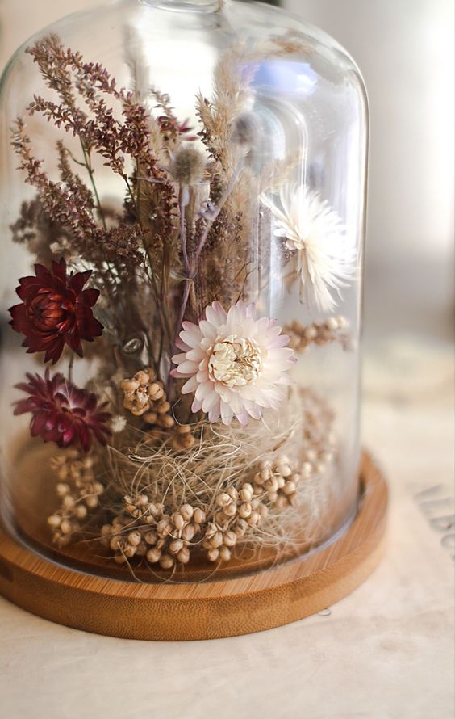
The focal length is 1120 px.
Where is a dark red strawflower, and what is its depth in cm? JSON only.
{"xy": [55, 311], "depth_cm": 34.5}
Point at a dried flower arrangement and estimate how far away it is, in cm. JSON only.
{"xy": [171, 316], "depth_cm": 34.7}
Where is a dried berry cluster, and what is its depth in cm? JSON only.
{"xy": [153, 532], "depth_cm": 35.1}
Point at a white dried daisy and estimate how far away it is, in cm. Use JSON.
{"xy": [314, 244], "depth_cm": 35.4}
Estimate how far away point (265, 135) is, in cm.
35.2
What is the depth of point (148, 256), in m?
0.34
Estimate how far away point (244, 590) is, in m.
0.35
